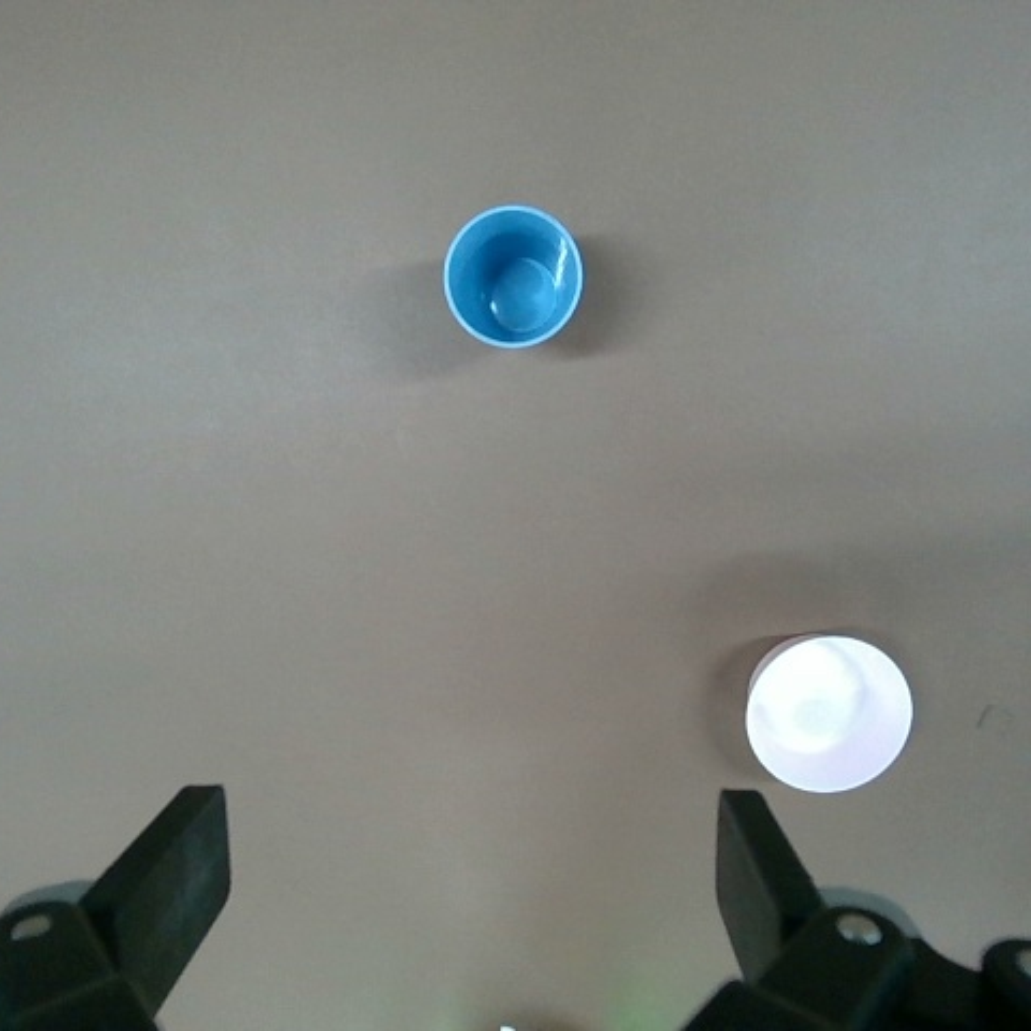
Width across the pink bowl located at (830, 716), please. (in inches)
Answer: 5.0 in
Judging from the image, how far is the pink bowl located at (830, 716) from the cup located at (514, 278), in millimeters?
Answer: 402 mm
